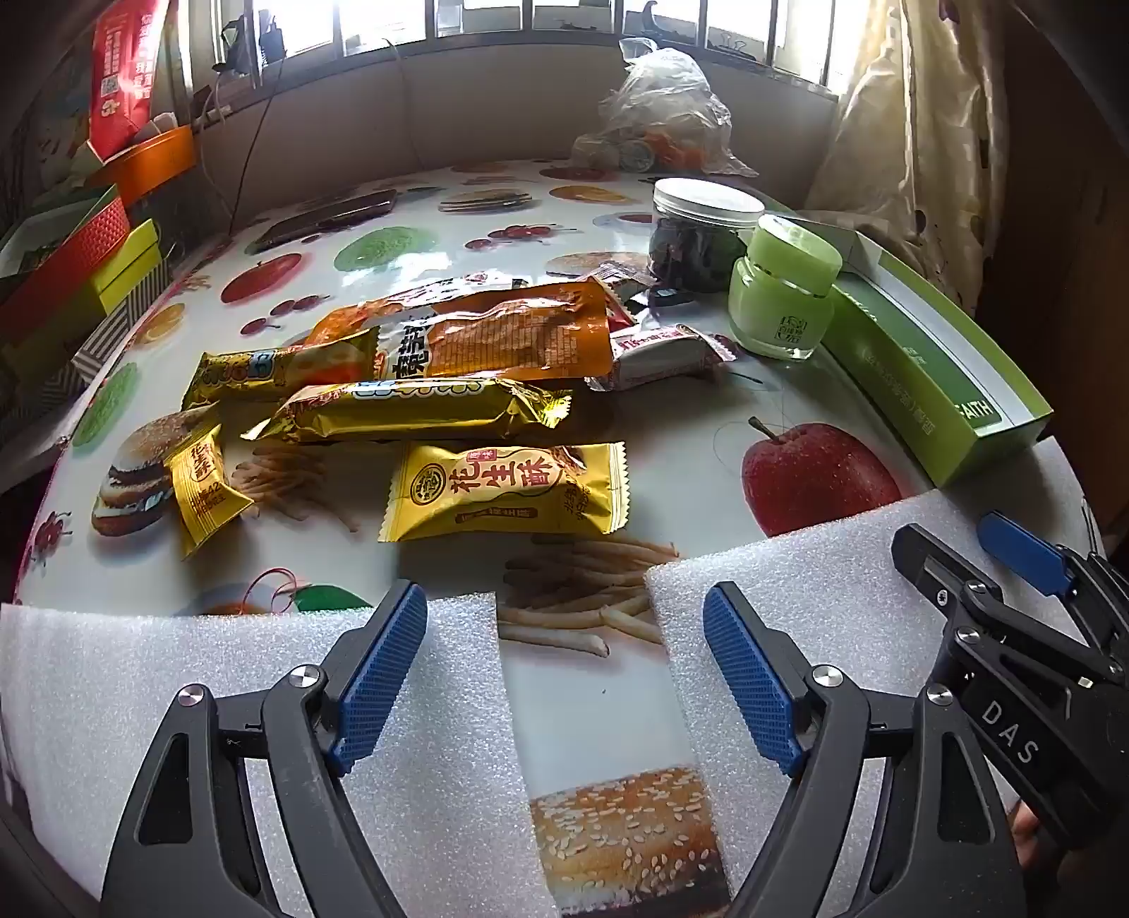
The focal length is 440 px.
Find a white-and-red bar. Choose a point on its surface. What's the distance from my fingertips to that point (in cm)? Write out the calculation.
Where the fingertips would meet: at (560, 588), depth: about 13.1 cm
White-and-red bar: at (660, 352), depth: about 17.6 cm
Ahead = object depth - fingertip depth = 17.6 - 13.1 = 4.5 cm
Right of the fingertips: about 4.2 cm
Down from the fingertips: about -8.6 cm
Distance = sqrt(ahead^2 + right^2 + down^2) = sqrt(4.5^2 + 4.2^2 + (-8.6)^2) = 10.6 cm
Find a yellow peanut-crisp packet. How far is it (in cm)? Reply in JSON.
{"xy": [505, 490], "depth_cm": 13.1}
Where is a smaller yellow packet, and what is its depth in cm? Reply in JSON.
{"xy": [205, 486], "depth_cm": 12.8}
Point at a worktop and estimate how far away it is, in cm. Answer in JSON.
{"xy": [451, 234], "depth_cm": 30.5}
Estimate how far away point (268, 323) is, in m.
0.233
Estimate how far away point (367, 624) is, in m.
0.087
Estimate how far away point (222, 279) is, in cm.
29.9
